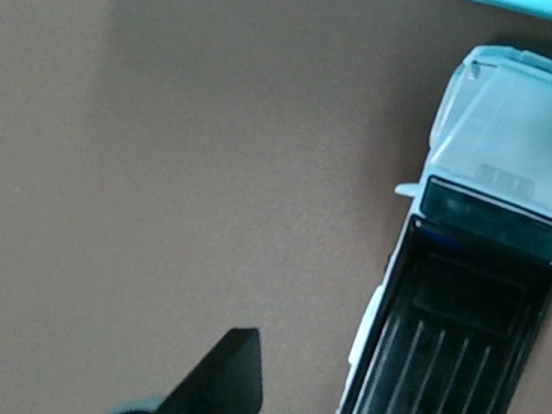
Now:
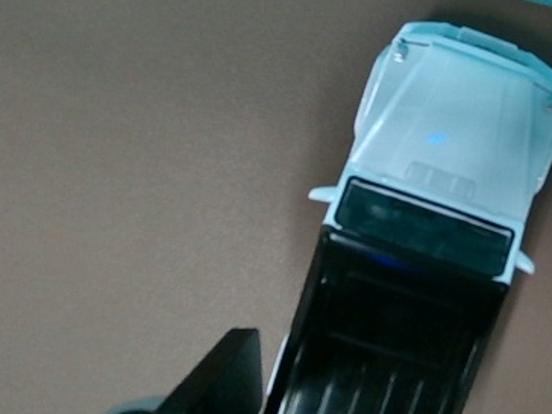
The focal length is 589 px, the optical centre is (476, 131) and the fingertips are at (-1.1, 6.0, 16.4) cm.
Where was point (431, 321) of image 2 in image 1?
[499, 294]
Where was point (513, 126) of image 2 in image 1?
out of view
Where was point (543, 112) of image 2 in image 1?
out of view
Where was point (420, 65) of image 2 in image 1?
[490, 83]
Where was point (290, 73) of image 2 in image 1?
[371, 83]
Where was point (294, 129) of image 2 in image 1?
[373, 131]
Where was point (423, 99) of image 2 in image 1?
[492, 111]
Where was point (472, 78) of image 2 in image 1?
[533, 94]
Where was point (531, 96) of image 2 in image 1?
out of view
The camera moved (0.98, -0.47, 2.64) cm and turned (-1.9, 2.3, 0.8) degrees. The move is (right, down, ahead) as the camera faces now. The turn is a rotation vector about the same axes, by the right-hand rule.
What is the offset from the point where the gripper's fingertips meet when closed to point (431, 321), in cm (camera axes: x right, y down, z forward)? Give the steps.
Match in image 1: (499, 294)
Lens distortion: small
With the camera's turn undone = (499, 294) rotated by (1.9, -2.3, -0.8) degrees = (477, 273)
Disparity in y = 273 - 321 = -48 px
Pixels from centre = 273 - 131 = 142 px
Depth = (focal length * move down - pixels from centre * move ahead) / disparity = (589 * (-0.47) - 142 * 2.64) / (-48) = (-276.83 - 374.88) / (-48) = -651.71 / (-48) = 13.6 cm
Right of the camera = (x - centre x) * depth / focal length = (431 - 476) * 13.6 / 589 = -1.0 cm
Down from the camera = (y - centre y) * depth / focal length = (321 - 131) * 13.6 / 589 = 4.4 cm
From the fingertips = (right, down, depth) - fingertips = (-1.0, 4.4, 13.6) - (-1.1, 6.0, 16.4) = (0.1, -1.6, -2.8) cm
Is that point where the fingertips would close? no
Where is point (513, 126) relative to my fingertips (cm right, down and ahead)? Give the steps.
Match in image 1: out of view, so can't triangulate
Estimated depth: about 14.5 cm
Right of the camera = (x - centre x) * depth / focal length = (513 - 476) * 14.5 / 589 = 0.9 cm
Down from the camera = (y - centre y) * depth / focal length = (126 - 131) * 14.5 / 589 = -0.1 cm
From the fingertips = (right, down, depth) - fingertips = (0.9, -0.1, 14.5) - (-1.1, 6.0, 16.4) = (2.0, -6.1, -1.9) cm
Is that point where the fingertips would close? no
